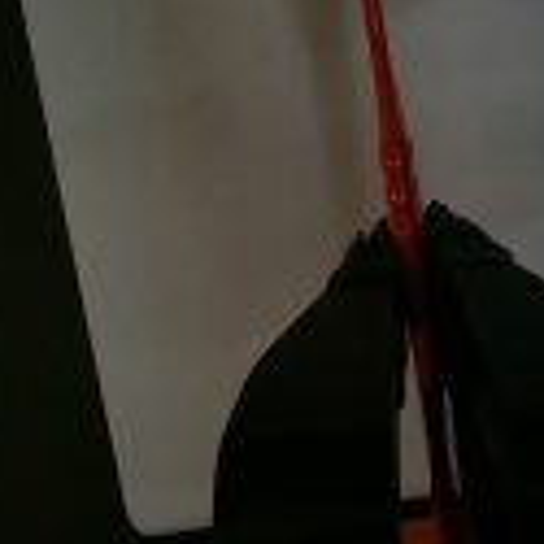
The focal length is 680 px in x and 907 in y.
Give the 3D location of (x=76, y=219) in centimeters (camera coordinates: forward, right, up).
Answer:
(23.9, -6.4, 1.4)

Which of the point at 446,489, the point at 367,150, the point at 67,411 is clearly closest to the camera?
the point at 446,489

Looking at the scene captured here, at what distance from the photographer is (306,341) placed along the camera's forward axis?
0.093m

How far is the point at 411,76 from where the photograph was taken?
19.1cm

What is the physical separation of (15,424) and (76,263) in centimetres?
5.4

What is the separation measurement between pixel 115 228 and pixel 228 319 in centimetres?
4.4

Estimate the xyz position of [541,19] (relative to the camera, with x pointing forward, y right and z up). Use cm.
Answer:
(17.6, 7.4, 5.2)

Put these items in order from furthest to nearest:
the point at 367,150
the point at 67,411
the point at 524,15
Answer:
the point at 67,411 → the point at 367,150 → the point at 524,15

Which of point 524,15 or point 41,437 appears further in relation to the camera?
point 41,437

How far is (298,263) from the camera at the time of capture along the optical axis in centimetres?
21.5

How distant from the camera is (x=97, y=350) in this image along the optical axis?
247mm

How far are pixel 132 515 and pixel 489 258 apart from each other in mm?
181

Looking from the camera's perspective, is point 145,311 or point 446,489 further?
point 145,311

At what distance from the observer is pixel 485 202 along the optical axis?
191mm

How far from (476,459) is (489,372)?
0.031 meters

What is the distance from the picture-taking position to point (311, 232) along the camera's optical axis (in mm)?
212

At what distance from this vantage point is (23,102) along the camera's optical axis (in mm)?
240

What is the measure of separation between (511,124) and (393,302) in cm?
10.4

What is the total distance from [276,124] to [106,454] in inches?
4.32

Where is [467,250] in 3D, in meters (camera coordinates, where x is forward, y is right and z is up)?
(0.110, 0.032, 0.003)

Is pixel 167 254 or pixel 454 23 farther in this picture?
pixel 167 254

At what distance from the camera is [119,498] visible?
258 millimetres

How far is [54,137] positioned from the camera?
0.236 m
